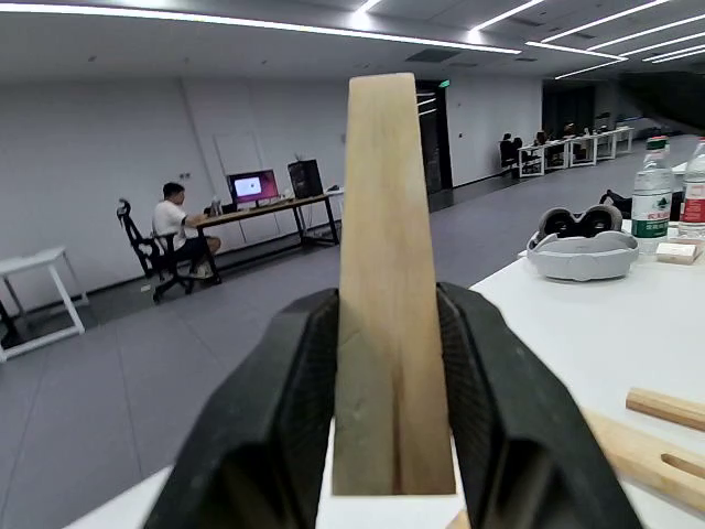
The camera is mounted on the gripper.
Q: If you measured straight from pixel [358, 354] to the held crossbar seen at [386, 198] with a ruler, what would you get?
A: around 5.0 centimetres
Q: How far is the held crossbar seen at [386, 198] from where the picture was taken?
A: around 10.6 centimetres
Q: Which is nearest the camera out of pixel [381, 287] and pixel [399, 109]?
A: pixel [381, 287]
Q: Does the gap between the lens and pixel [430, 271] exceed 6 centimetres?
A: yes
Q: the depth at pixel [318, 454]?
A: around 6.9 centimetres
Q: Find the distance between pixel [419, 363] and the camera.
A: around 8.6 centimetres
Q: Tell me the distance between the camera and pixel [353, 485].
A: around 7.9 centimetres
